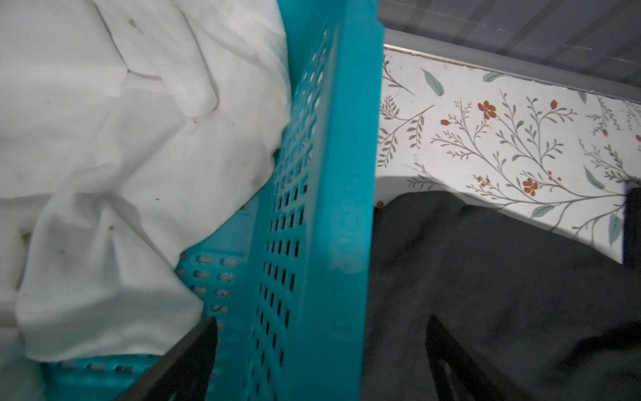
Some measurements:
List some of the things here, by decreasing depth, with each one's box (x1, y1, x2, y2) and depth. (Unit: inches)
1. black cloth: [361, 191, 641, 401], 7.0 in
2. white cloth: [0, 0, 290, 361], 5.7 in

